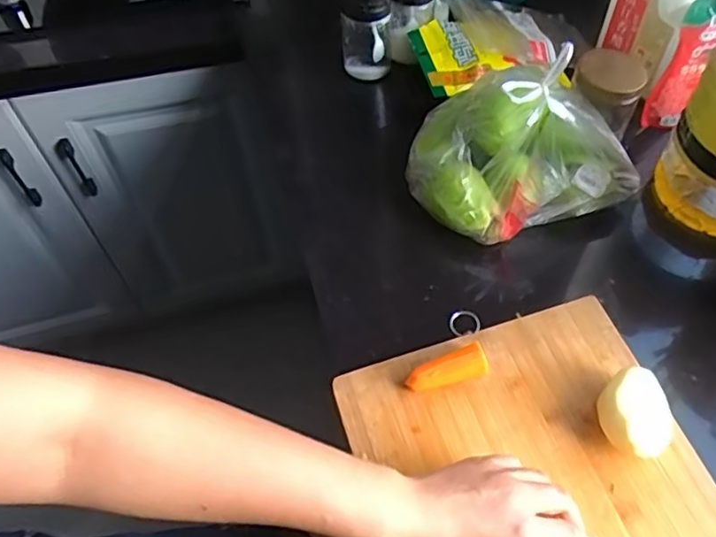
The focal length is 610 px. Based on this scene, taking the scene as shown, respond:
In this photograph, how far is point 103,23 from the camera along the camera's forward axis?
821 mm

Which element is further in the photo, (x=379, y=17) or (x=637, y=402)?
(x=379, y=17)

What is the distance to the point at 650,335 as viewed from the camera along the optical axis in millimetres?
866

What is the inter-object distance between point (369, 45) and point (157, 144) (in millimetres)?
379

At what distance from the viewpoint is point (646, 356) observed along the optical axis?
866 mm

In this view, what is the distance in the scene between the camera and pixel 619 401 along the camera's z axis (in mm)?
482

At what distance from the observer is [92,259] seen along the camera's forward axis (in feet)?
3.630

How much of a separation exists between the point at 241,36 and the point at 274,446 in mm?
622

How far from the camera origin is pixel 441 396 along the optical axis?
532mm

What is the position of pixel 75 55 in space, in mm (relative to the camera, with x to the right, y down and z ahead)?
(-350, -271, 824)

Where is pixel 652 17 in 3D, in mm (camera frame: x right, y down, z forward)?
(373, -319, 712)

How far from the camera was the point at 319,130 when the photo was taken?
1037 millimetres

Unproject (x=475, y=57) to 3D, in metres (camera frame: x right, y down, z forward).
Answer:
(0.145, -0.260, 0.722)

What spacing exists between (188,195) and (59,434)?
2.521 feet

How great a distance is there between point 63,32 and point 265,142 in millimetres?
309

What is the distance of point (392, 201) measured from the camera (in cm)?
118.8

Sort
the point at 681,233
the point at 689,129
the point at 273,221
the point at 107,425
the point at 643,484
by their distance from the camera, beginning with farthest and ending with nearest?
the point at 273,221
the point at 681,233
the point at 689,129
the point at 643,484
the point at 107,425

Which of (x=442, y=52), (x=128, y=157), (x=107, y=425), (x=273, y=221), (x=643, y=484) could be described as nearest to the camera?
(x=107, y=425)

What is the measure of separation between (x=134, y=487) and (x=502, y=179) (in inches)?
16.10

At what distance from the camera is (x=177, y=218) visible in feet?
3.607

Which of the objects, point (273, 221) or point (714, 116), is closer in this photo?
point (714, 116)

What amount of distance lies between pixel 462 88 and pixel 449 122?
90mm

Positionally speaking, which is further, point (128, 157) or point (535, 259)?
point (128, 157)
